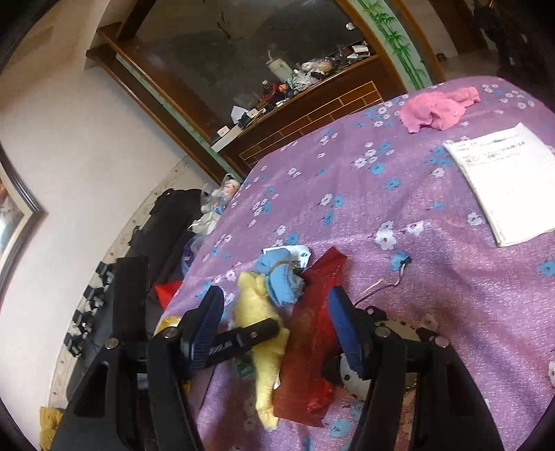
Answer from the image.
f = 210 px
[INFO] measured depth of the spot at pixel (284, 190): 461 mm
[INFO] the spot at pixel (183, 371) depth: 63 mm
[INFO] depth at the spot at pixel (245, 159): 1388 mm
[INFO] farther target (the spot at pixel (314, 213), the spot at pixel (345, 328)): the spot at pixel (314, 213)
[INFO] true distance the spot at pixel (346, 183) to the spot at pixel (314, 213): 75 mm
[INFO] viewer distance to the spot at pixel (139, 216): 1319 mm
